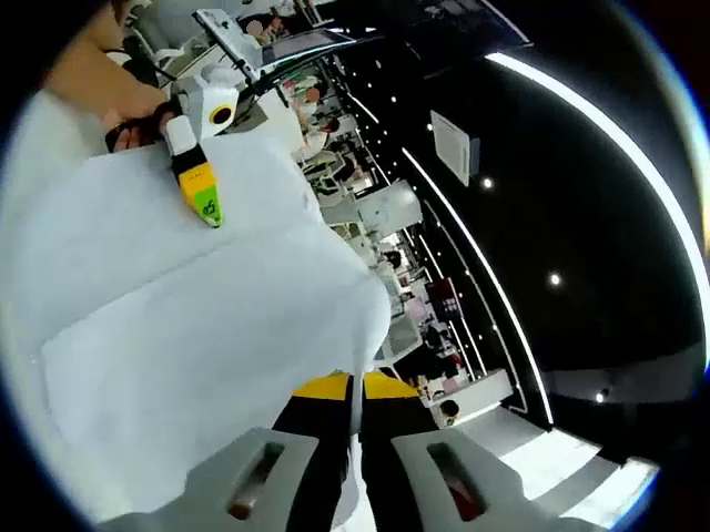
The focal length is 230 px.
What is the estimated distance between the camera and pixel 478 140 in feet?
7.688

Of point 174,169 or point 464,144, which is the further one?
point 464,144

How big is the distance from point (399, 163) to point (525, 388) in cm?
600.4

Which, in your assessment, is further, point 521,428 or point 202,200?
point 521,428

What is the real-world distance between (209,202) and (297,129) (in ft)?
6.571

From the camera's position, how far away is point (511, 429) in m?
3.359

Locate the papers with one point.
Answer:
[189,321]

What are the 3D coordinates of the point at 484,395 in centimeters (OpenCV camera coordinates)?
(304.0, 298.1, 430.2)

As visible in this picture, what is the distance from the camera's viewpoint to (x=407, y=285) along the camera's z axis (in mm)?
4555

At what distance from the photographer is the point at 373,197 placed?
5.454 meters

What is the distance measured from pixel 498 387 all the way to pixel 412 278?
3471 mm

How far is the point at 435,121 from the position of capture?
2.789m

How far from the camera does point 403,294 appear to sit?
440.2 centimetres

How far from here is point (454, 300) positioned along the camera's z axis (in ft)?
9.085

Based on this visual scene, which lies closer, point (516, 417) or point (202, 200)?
point (202, 200)

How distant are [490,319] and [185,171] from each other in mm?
5551

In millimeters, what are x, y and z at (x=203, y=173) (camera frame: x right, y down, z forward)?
(-113, -72, 137)

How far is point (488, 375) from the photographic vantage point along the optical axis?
453.9 centimetres
